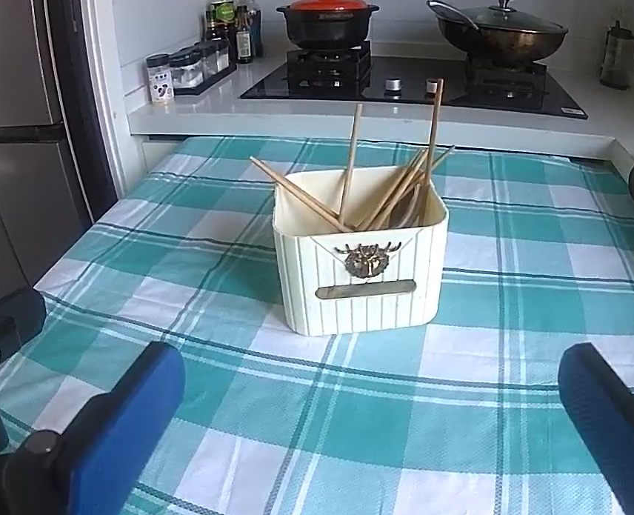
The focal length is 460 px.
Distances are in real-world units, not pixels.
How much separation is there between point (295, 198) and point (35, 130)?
35.09 inches

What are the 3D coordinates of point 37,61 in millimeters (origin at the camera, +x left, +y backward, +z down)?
(672, -849, -428)

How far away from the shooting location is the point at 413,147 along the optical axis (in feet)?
2.681

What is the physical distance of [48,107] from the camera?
2.995ft

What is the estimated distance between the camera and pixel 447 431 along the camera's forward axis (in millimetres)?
365

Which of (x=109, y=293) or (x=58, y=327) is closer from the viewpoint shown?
(x=58, y=327)

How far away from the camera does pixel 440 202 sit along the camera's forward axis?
1.410ft

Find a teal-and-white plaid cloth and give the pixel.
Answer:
(378, 476)

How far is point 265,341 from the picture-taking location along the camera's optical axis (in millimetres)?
468

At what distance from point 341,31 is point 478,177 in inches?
20.48

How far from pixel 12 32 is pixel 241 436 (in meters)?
1.054

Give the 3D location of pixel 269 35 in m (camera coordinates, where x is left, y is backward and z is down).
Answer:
(0.164, -1.323, -0.696)

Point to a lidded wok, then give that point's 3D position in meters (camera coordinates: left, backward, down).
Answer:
[501,32], at (-0.380, -0.815, -0.470)

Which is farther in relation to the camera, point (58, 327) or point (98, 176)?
point (98, 176)

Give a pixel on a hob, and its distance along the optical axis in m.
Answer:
[415,87], 0.955 m

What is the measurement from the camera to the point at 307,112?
0.866m

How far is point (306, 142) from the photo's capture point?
86.5cm

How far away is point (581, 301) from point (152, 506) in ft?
1.611

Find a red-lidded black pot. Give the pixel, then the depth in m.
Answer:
[328, 18], 0.950 m

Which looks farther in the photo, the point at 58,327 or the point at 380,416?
the point at 58,327

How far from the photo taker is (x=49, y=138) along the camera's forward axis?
0.970 metres
